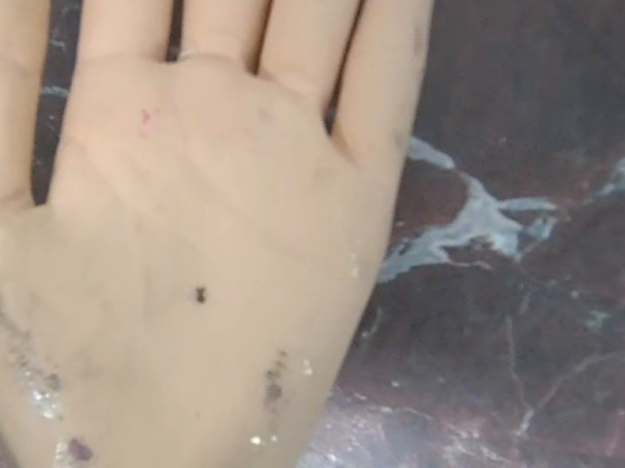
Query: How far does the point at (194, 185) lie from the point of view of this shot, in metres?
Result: about 0.097 metres
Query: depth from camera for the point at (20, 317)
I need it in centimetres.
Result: about 8.5 centimetres
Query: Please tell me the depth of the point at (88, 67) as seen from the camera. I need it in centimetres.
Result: about 10.0 centimetres
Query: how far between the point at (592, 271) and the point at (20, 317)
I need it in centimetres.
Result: about 11.6 centimetres
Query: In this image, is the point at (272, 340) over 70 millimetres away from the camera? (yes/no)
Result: yes
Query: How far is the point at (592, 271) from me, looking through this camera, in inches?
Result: about 5.2 inches
